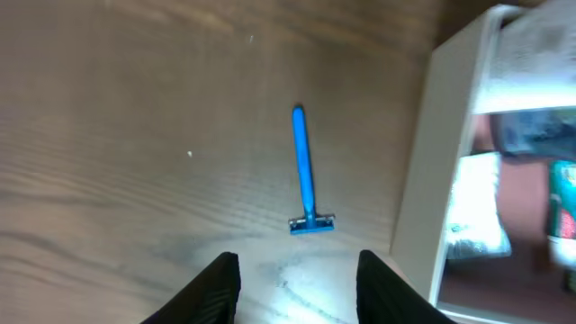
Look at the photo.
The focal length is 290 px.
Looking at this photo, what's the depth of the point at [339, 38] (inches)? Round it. In this image, the depth of the point at [339, 38] is roughly 10 inches.
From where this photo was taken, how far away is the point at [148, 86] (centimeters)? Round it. From where the picture was taken, the point at [148, 86] is about 27 centimeters away.
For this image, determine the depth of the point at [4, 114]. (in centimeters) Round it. From the lens, the point at [4, 114] is about 28 centimeters away.
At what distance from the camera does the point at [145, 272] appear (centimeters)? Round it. The camera is separated from the point at [145, 272] by 28 centimeters.
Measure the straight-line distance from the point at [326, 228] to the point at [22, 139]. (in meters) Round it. A string stretched from the point at [326, 228] to the point at [22, 139] would measure 0.31 meters.
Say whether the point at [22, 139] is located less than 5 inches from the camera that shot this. No.
